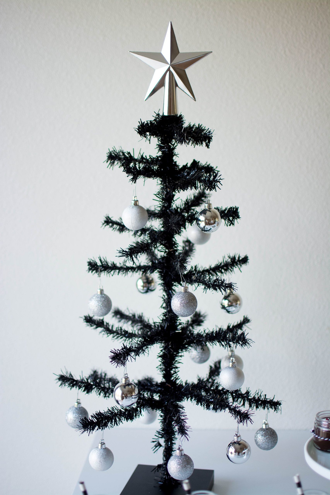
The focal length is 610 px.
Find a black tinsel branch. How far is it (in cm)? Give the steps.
Pixel: (117, 268)
Edge pixels: (87, 266), (155, 269)
Size in the image = sqrt((155 - 87)^2 + (269 - 266)^2) = 68 px
Real size ≈ 11.2 cm
Depth = focal length * real size / size in the image = 610 * 11.2 / 68 = 100.5 cm
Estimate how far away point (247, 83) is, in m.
1.267
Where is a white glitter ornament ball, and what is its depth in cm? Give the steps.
Pixel: (134, 216)
Edge pixels: (134, 230), (135, 196)
Size in the image = sqrt((135 - 134)^2 + (230 - 196)^2) = 34 px
Real size ≈ 5.2 cm
Depth = focal length * real size / size in the image = 610 * 5.2 / 34 = 93.3 cm
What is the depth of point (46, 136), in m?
1.291
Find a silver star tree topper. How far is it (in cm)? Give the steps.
Pixel: (170, 71)
Edge pixels: (169, 114), (170, 22)
Size in the image = sqrt((170 - 169)^2 + (114 - 22)^2) = 92 px
Real size ≈ 14.5 cm
Depth = focal length * real size / size in the image = 610 * 14.5 / 92 = 96.1 cm
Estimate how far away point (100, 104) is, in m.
1.283
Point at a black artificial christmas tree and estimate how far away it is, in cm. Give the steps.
Pixel: (167, 271)
Edge pixels: (167, 486), (174, 84)
Size in the image = sqrt((174 - 167)^2 + (486 - 84)^2) = 402 px
Real size ≈ 65.5 cm
Depth = focal length * real size / size in the image = 610 * 65.5 / 402 = 99.4 cm
